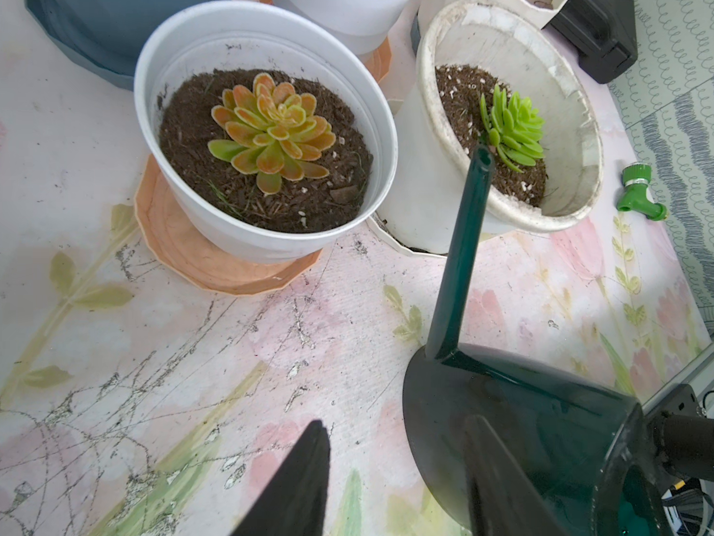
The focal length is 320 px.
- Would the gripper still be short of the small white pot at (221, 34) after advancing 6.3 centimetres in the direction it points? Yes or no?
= yes
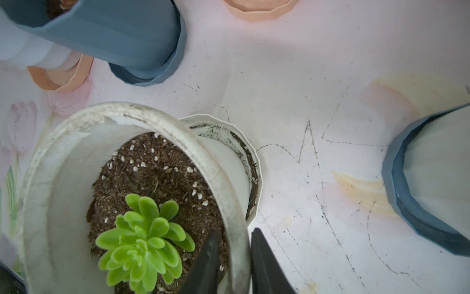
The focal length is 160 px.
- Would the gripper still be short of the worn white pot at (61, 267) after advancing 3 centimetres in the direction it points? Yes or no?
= no
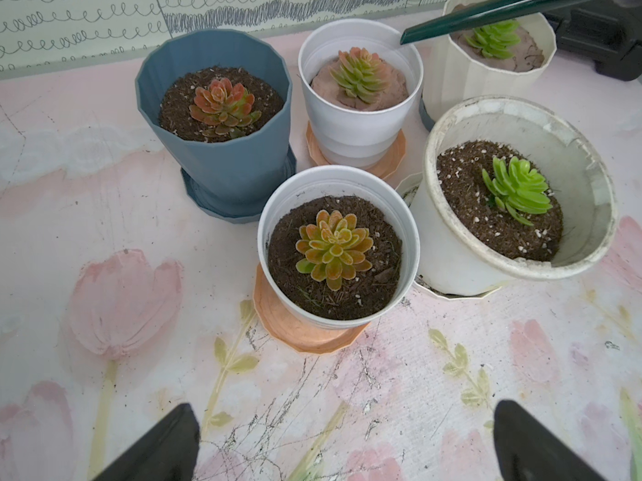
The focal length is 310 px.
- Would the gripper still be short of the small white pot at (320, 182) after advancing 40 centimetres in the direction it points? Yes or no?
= no
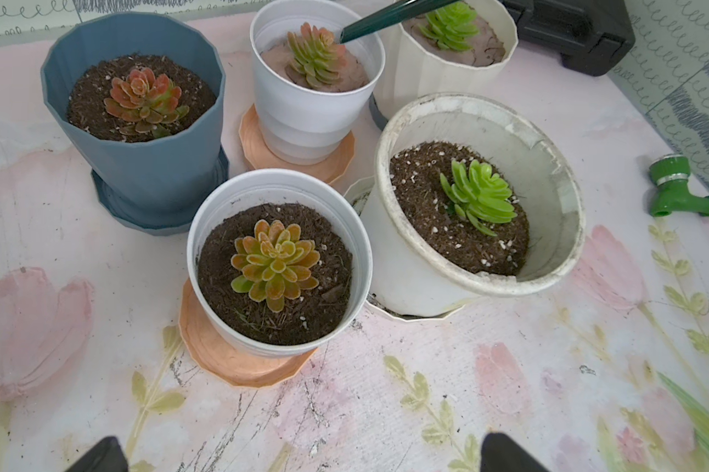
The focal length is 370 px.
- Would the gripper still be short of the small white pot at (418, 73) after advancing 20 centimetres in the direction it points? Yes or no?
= yes
